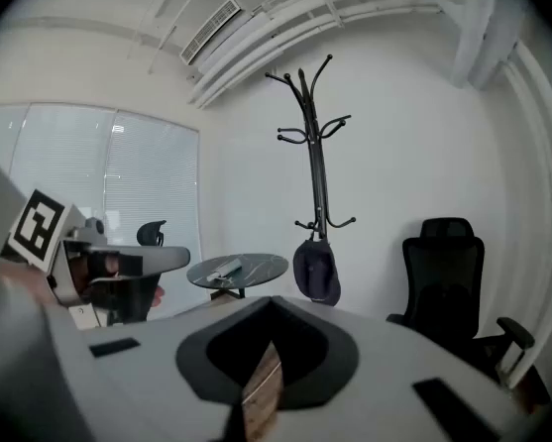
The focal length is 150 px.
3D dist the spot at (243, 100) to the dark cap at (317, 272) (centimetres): 213
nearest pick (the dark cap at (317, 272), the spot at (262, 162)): dark cap at (317, 272)
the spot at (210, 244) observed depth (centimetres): 183
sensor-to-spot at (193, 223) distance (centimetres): 169
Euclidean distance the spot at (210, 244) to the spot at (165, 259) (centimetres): 188
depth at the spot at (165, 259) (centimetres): 13
